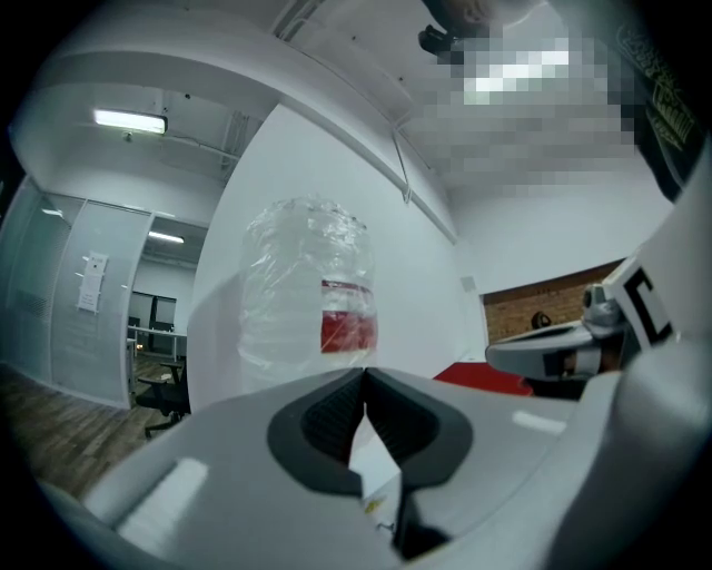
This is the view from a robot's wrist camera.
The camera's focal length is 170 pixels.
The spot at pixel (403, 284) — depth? ~34.4 in.
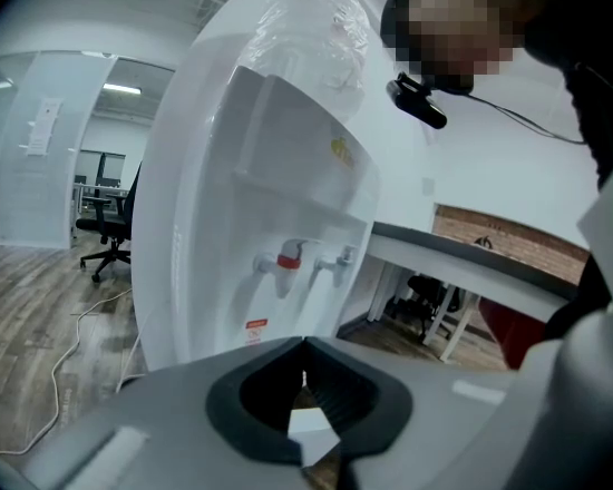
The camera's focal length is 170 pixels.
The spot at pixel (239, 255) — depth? ~6.6 in.
